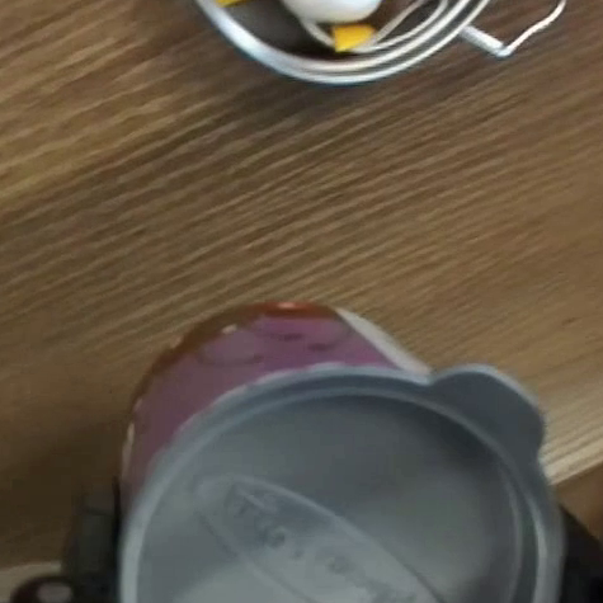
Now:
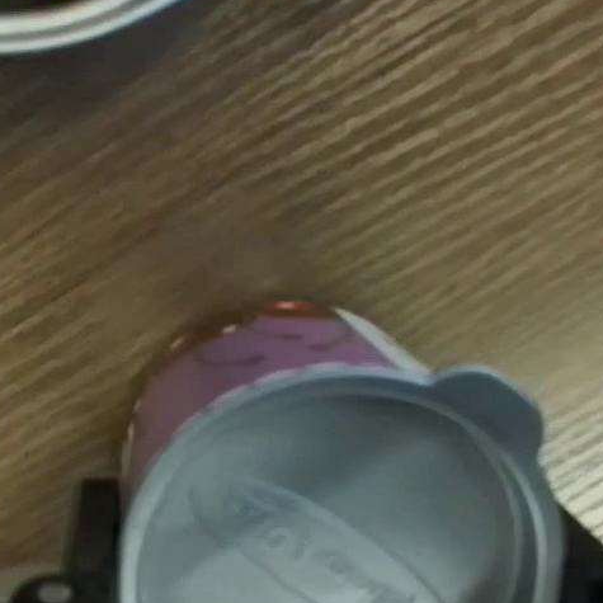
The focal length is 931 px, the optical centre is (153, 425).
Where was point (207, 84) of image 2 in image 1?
[376, 115]
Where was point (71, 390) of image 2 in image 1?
[261, 292]
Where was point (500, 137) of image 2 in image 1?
[530, 168]
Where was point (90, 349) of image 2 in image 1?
[278, 267]
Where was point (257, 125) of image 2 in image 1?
[399, 142]
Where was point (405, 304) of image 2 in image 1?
[464, 262]
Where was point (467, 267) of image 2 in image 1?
[502, 243]
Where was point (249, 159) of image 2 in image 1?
[391, 162]
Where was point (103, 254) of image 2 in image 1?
[298, 208]
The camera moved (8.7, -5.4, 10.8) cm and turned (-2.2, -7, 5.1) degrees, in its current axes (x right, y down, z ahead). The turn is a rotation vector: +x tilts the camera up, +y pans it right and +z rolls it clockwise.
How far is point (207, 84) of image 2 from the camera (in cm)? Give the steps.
Match in image 1: (376, 115)
Lens distortion: small
Corrected for the turn = (376, 115) rotated by (2.2, 7, -5.1) degrees = (472, 38)
Parallax in x = 472 − 207 = 265 px
Pixels from centre = 472 − 153 = 319 px
Depth = (focal length × move right − pixels from centre × move ahead) ÷ parallax = (931 × 8.7 − 319 × 10.8) ÷ 265 = (8099.7 − 3445.2) ÷ 265 = 4654.5 ÷ 265 = 17.6 cm
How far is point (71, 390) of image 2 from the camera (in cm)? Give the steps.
Match in image 1: (261, 292)
Lens distortion: small
Corrected for the turn = (261, 292) rotated by (2.2, 7, -5.1) degrees = (365, 238)
Parallax in x = 365 − 71 = 294 px
Pixels from centre = 365 − 153 = 212 px
Depth = (focal length × move right − pixels from centre × move ahead) ÷ parallax = (931 × 8.7 − 212 × 10.8) ÷ 294 = (8099.7 − 2289.6) ÷ 294 = 5810.1 ÷ 294 = 19.8 cm
